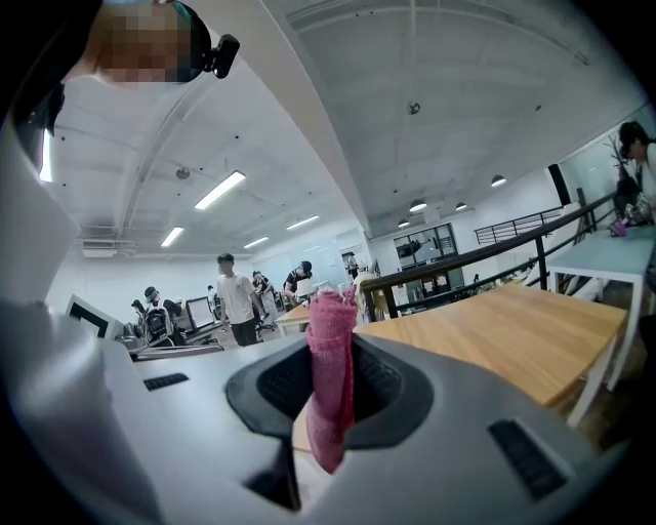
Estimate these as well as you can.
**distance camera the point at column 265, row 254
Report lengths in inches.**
roughly 253.3 inches

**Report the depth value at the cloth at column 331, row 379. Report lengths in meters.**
roughly 0.084 meters

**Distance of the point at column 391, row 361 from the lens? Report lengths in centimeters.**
roughly 6.6 centimeters

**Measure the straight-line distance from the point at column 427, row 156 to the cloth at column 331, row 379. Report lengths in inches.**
roughly 200.2 inches

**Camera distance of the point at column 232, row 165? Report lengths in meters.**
roughly 2.604 meters

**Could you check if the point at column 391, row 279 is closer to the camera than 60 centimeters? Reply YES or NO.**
NO

